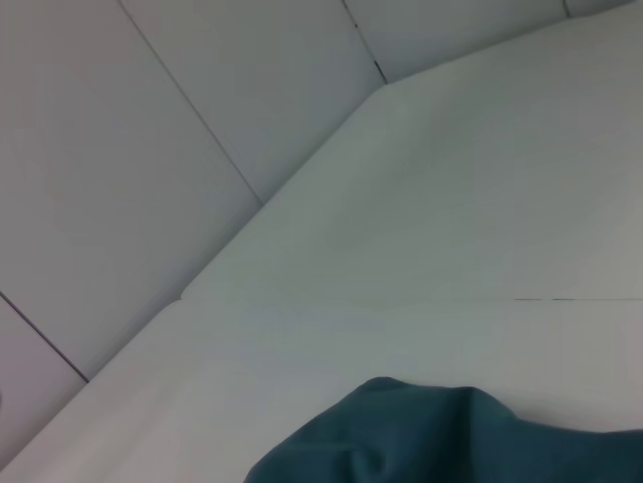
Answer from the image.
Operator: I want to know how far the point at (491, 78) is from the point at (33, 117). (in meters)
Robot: ~0.625 m
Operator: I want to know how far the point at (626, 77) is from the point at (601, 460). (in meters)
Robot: ~0.481 m
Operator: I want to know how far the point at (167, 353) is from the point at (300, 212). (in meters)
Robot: ~0.272 m
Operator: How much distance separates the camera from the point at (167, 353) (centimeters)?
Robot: ~74.2 cm
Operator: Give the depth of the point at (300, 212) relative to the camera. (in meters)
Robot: ~0.877 m
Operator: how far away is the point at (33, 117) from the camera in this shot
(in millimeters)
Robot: ~789 mm
